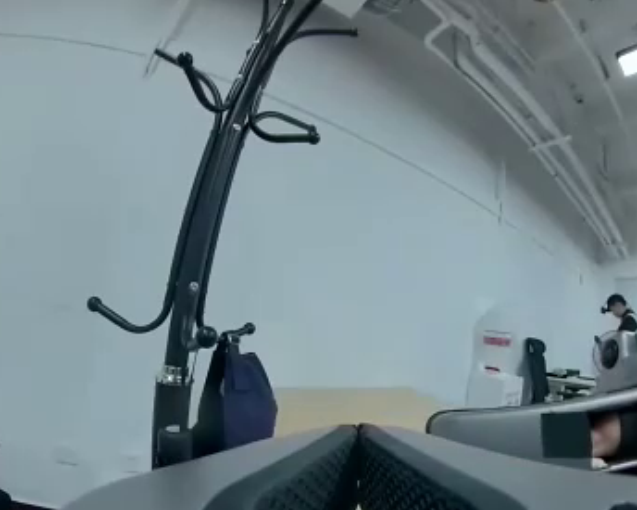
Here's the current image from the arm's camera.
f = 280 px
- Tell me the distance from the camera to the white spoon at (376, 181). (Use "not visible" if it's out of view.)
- not visible
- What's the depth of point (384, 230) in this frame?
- 1.63 m
